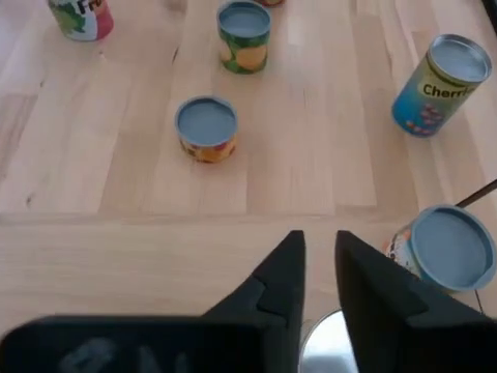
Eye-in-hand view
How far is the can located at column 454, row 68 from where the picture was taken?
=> 33.7 cm
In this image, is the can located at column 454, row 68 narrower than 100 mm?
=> yep
